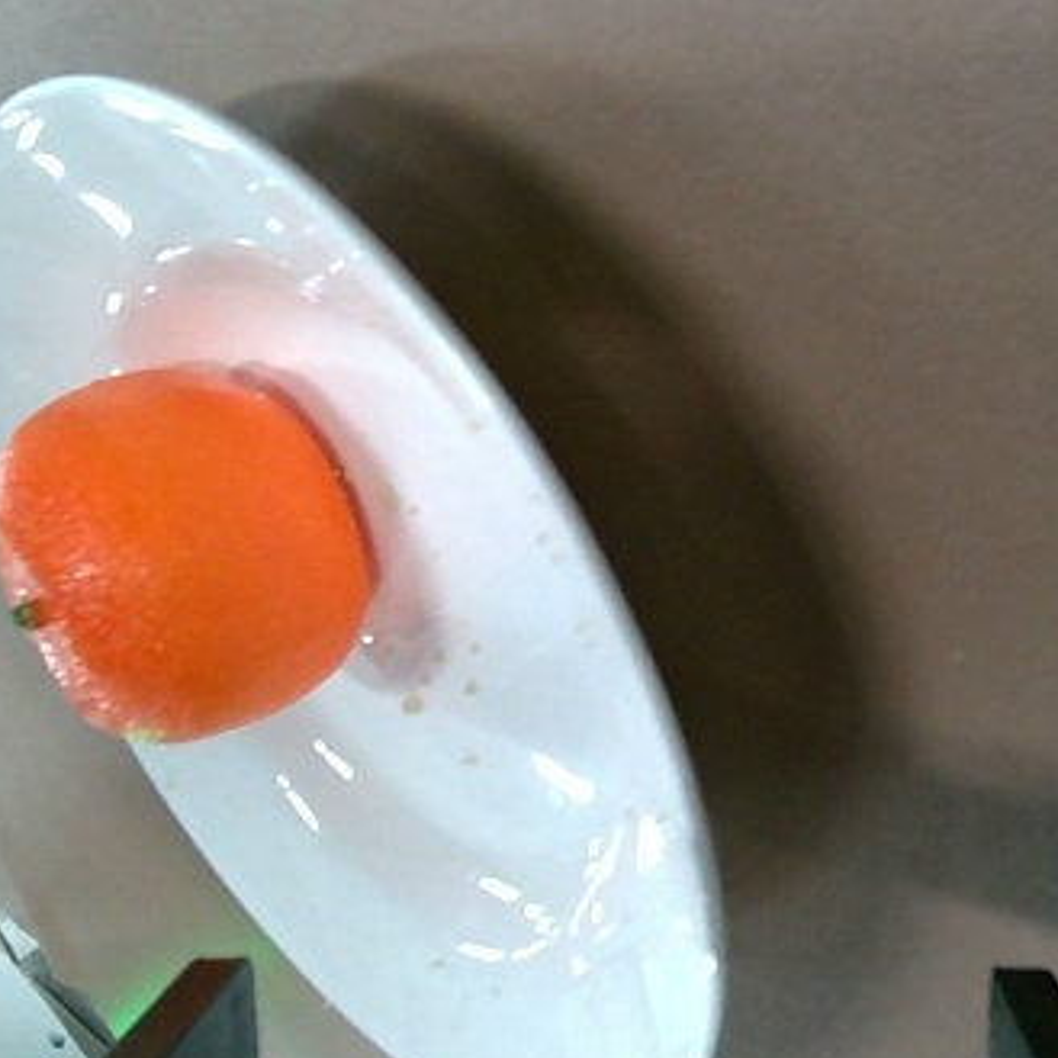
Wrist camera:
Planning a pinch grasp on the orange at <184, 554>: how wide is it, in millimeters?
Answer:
61 mm
